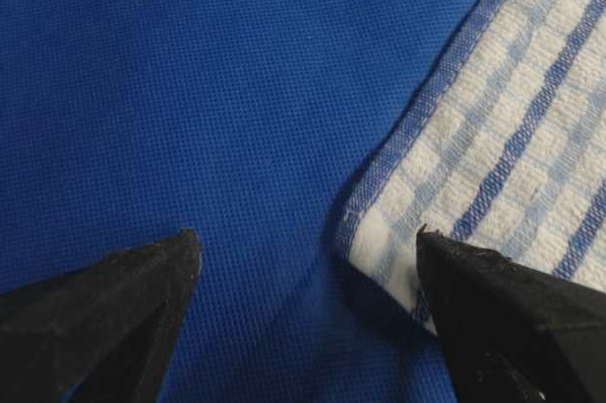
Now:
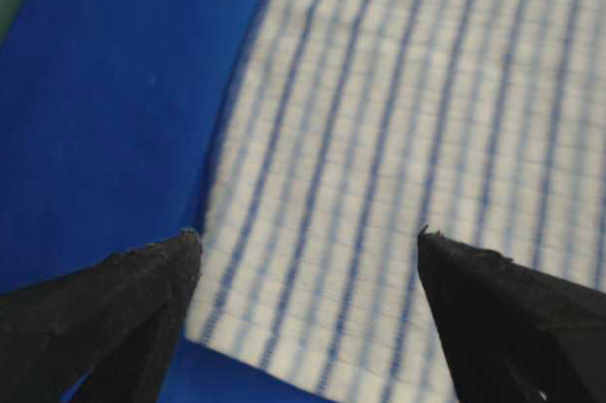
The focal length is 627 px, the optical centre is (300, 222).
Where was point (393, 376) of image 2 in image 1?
out of view
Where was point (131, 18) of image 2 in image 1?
out of view
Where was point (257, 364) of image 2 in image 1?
hidden
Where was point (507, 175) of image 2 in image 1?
out of view
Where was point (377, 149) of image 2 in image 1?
out of view
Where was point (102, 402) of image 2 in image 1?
on the gripper
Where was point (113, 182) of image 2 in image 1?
out of view
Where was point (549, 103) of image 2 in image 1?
out of view
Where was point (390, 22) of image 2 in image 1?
out of view
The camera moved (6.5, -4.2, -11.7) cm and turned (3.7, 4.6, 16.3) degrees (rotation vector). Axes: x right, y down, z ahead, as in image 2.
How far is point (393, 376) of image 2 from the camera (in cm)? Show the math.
Same point in image 1: out of view, so can't triangulate
Depth: about 25.5 cm
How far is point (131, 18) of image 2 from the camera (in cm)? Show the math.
Same point in image 1: out of view, so can't triangulate
Depth: about 33.2 cm
